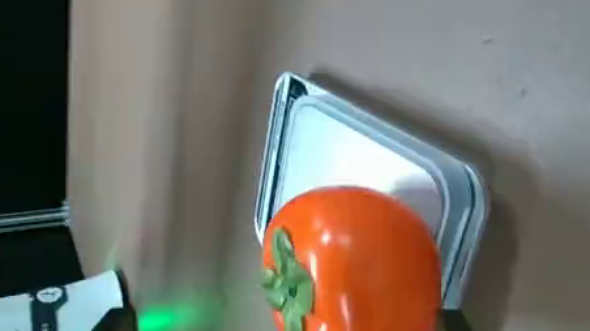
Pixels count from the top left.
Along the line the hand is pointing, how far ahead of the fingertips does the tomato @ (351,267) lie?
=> 0.044 m
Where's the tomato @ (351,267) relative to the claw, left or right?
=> right
